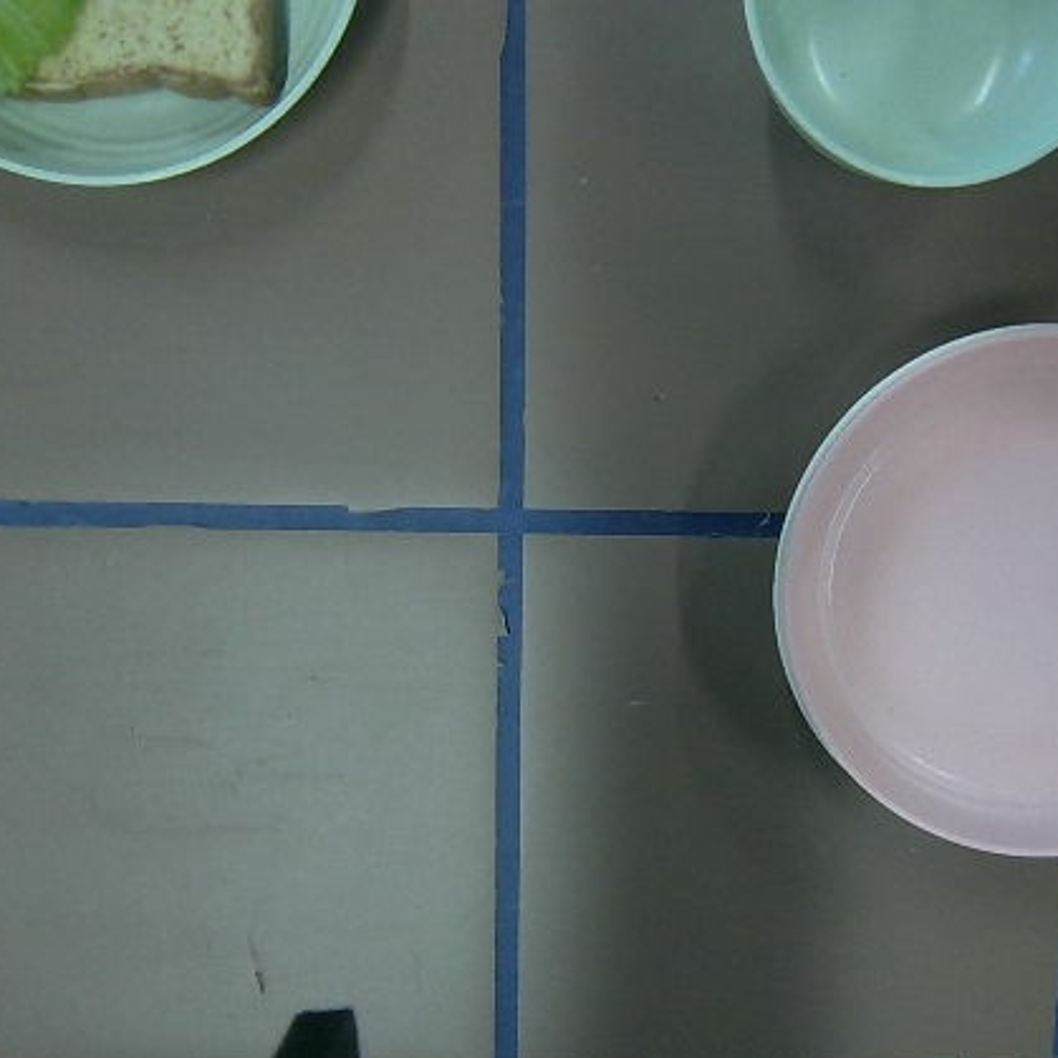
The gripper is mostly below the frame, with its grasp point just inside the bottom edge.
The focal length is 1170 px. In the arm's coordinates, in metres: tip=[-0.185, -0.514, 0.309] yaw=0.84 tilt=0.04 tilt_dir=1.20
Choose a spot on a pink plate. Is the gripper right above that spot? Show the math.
Pink plate: at (1046, 569)
Going straight down, the gripper lands at: (624, 675)
Error right in the image ≈ 0.170 m
Error up in the image ≈ 0.040 m
Image right, in the arm's axes = (cos(yaw), sin(yaw)) = (cos(0.84), sin(0.84)) = (0.667, 0.745)
Image up, in the arm's axes = (-sin(yaw), cos(yaw)) = (-0.745, 0.667)
Move = error right * image right + error up * image up = 0.170 * (0.667, 0.745) + 0.040 * (-0.745, 0.667) = (0.084, 0.153) m
Goal = tip + move = (-0.185, -0.514) + (0.084, 0.153) = (-0.101, -0.361) m
Distance to move = sqrt(0.084^2 + 0.153^2) = 0.175 m
Lined up (within 0.02 m)? 0.175 >= 0.02, so no
